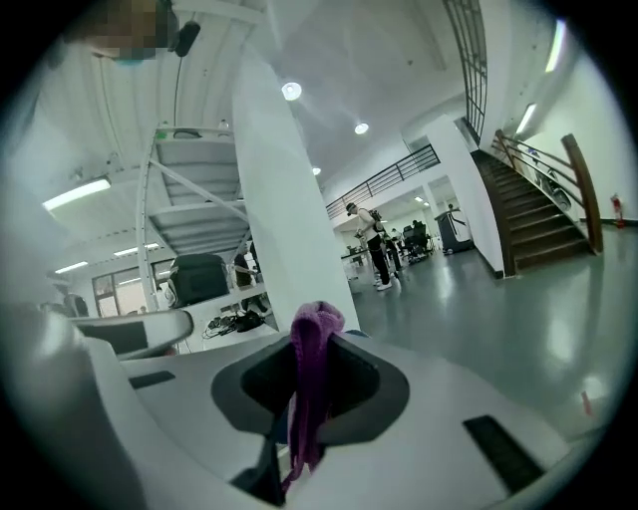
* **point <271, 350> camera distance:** 3 in
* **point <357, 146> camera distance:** 198 in
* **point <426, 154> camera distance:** 145 in
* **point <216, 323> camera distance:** 55 in
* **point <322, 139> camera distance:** 180 in
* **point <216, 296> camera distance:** 25 in
